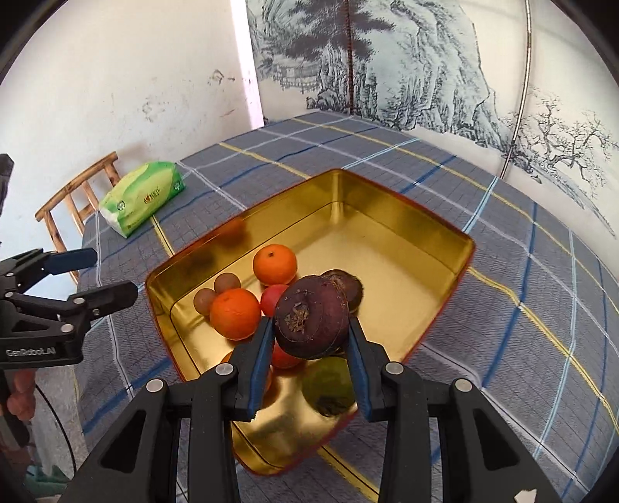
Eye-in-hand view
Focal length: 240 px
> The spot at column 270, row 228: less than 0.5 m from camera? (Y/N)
Y.
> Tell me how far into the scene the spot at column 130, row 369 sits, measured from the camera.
15.8 cm.
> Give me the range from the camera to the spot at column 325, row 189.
26.4 cm.
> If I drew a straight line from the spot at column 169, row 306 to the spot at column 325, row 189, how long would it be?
20.7 cm.
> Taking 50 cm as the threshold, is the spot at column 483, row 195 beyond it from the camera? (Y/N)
N.
